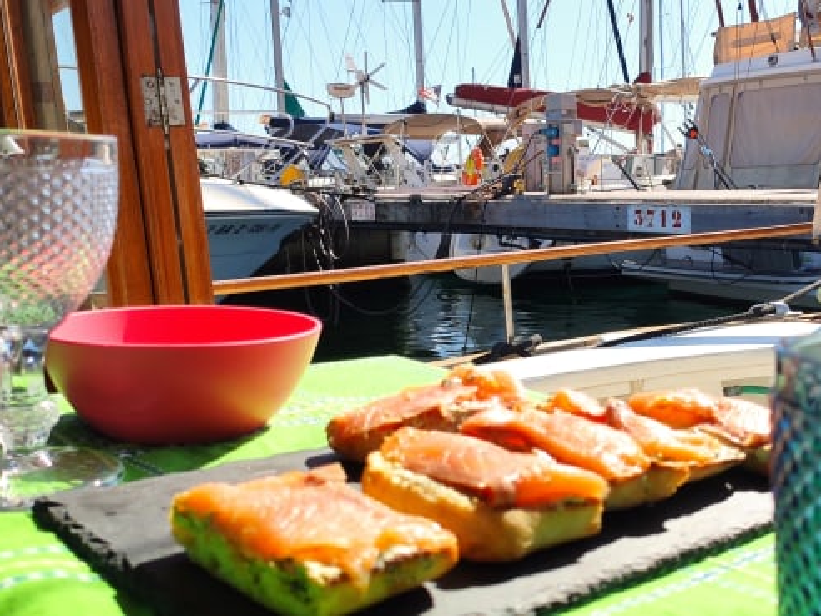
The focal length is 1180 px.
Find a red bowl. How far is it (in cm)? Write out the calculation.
Pixel: (181, 369)
Endpoints: (47, 373), (307, 363)
Size in pixels = sqrt((307 - 47)**2 + (373 - 363)**2) = 260 px
Actual size ~ 12.1 cm
Depth = focal length * actual size / size in pixels = 1180 * 12.1 / 260 = 54.9 cm
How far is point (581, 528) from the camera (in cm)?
47.9
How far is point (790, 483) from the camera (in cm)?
40.9
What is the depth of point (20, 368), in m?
0.52
